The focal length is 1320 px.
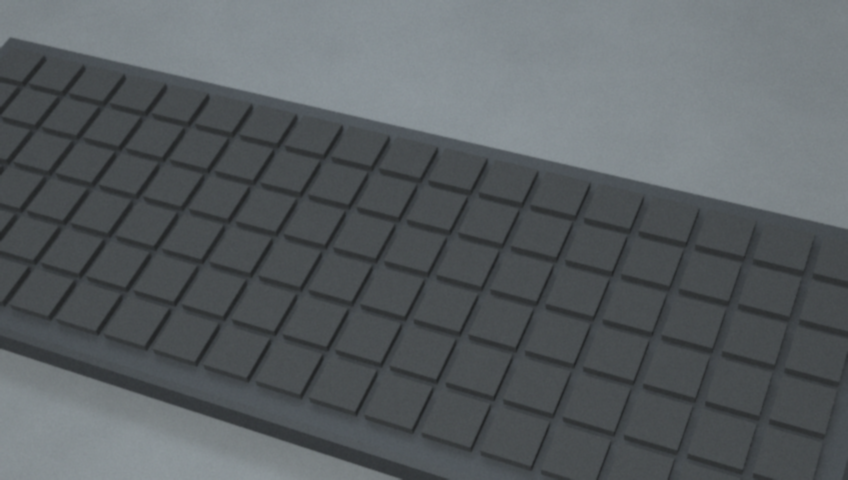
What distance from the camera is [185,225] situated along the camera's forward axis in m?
0.459

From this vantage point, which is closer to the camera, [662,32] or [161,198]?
[161,198]

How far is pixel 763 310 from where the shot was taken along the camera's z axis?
0.410m

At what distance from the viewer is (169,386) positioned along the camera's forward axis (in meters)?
0.421

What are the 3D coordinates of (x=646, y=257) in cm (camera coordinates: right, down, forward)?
(7.2, 0.6, 42.8)

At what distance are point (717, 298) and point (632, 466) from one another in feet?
0.219

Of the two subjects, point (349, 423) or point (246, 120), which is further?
point (246, 120)

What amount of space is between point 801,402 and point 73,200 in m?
0.259

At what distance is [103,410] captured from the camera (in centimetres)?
43.3

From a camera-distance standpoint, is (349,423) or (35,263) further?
(35,263)

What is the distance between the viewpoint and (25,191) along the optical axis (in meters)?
0.478

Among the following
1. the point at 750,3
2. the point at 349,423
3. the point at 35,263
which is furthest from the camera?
the point at 750,3

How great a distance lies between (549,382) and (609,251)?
5.5 centimetres

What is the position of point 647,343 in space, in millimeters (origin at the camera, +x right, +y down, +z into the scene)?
(69, 32, 406)

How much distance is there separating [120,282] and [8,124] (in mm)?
102

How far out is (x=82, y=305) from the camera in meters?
0.441

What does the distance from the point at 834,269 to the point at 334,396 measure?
0.533 ft

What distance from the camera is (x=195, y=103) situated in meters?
0.498

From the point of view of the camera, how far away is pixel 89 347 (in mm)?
433

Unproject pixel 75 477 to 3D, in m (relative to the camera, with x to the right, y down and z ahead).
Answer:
(-0.110, 0.075, 0.418)

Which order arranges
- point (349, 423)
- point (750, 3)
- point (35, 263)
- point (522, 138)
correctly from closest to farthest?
point (349, 423) < point (35, 263) < point (522, 138) < point (750, 3)

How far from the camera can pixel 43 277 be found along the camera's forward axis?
1.478 ft

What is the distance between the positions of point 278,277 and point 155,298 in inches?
1.65
